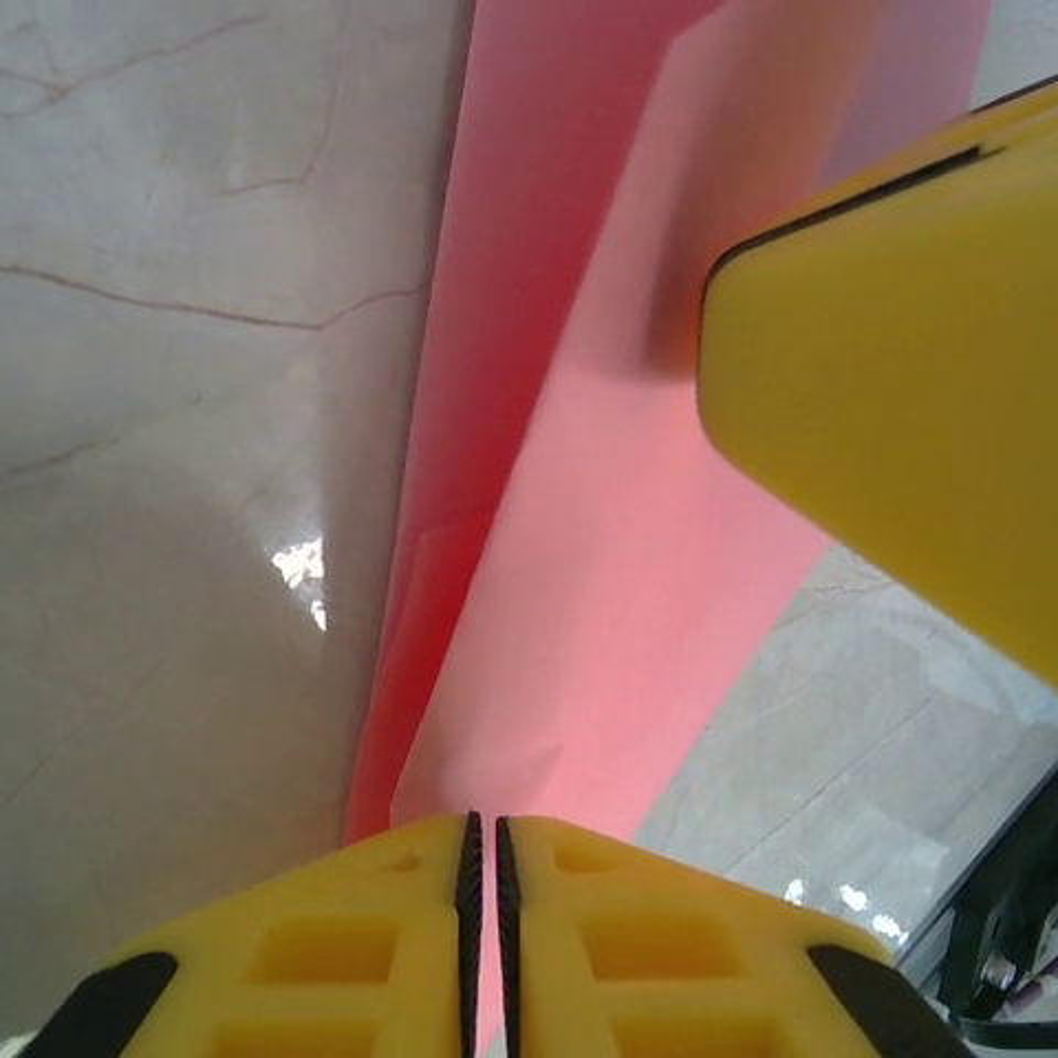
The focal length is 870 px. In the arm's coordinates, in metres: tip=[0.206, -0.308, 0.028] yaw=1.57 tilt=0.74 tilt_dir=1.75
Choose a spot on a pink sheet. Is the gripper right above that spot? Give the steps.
Pink sheet: pixel (594, 574)
Spot straight below the gripper: (437, 820)
Error right in the image: about 0.022 m
Error up in the image: about 0.025 m
Image right, in the arm's axes = (cos(yaw), sin(yaw)) = (cos(1.57), sin(1.57)) = (0.001, 1.000)
Image up, in the arm's axes = (-sin(yaw), cos(yaw)) = (-1.000, 0.001)
Move = error right * image right + error up * image up = 0.022 * (0.001, 1.000) + 0.025 * (-1.000, 0.001) = (-0.025, 0.022) m
Target = tip + move = (0.206, -0.308) + (-0.025, 0.022) = (0.181, -0.286) m
Length of the move = sqrt((-0.025)^2 + 0.022^2) = 0.033 m
Lined up (within 0.02 m)? 0.033 >= 0.02, so no
